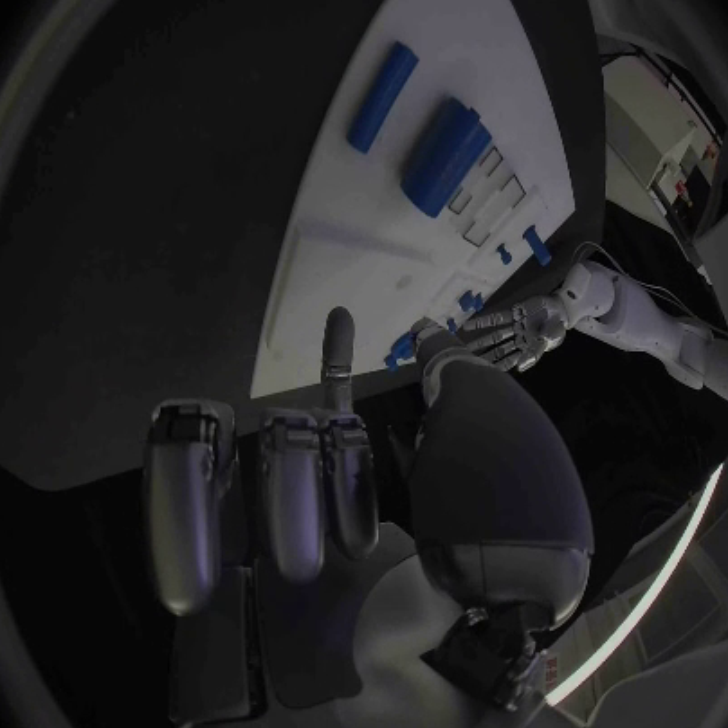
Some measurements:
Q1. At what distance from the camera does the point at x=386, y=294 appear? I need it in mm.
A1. 247 mm

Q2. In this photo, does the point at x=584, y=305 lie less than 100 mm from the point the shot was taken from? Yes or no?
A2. no

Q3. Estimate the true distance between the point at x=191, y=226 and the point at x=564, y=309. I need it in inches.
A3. 20.1 in

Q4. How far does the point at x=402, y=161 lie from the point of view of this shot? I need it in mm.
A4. 142 mm

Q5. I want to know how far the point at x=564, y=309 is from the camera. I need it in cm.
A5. 34.0 cm

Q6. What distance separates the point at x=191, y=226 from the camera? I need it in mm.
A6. 114 mm

